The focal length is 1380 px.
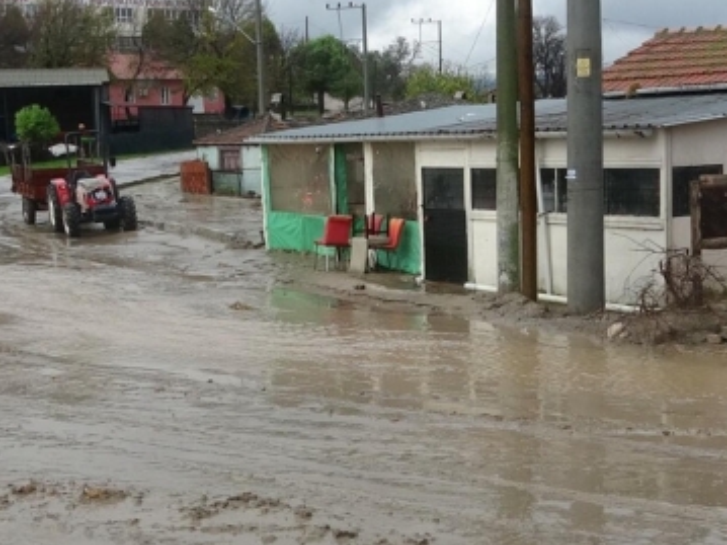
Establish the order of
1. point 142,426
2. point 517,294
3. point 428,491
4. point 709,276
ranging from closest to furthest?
point 428,491 → point 142,426 → point 709,276 → point 517,294

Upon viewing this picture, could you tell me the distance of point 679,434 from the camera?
370 inches

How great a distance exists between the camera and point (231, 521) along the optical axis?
7.39m

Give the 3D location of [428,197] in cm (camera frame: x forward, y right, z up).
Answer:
(2020, 95, 109)

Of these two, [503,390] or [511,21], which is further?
[511,21]

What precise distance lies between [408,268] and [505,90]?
5263 millimetres

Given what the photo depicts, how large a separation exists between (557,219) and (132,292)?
6.66 m

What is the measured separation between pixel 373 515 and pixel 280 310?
10340 mm

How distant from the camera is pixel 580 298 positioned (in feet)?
51.4

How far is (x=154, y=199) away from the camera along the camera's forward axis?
41.3 metres

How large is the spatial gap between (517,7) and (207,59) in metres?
54.7

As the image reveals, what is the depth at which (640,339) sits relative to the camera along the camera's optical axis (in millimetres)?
13919

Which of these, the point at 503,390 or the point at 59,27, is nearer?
the point at 503,390

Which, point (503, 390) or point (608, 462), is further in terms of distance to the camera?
point (503, 390)

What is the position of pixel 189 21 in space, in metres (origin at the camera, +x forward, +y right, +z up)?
(80.49, -10.05, 14.49)

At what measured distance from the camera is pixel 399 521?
24.1ft

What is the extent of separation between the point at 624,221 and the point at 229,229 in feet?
53.9

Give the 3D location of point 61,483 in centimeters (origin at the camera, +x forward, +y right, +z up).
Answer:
(837, -183, -128)

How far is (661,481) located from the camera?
8.08 m

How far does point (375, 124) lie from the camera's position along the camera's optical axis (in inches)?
945

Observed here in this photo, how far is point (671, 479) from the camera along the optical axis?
8.12m

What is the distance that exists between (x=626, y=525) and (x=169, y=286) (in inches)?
581

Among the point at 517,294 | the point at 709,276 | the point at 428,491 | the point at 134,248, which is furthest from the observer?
the point at 134,248
